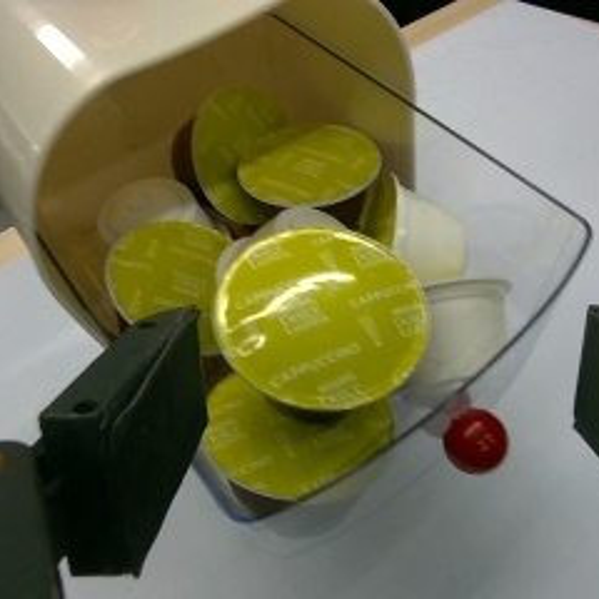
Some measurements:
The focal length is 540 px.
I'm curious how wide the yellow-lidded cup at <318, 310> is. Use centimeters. 5.1 centimetres
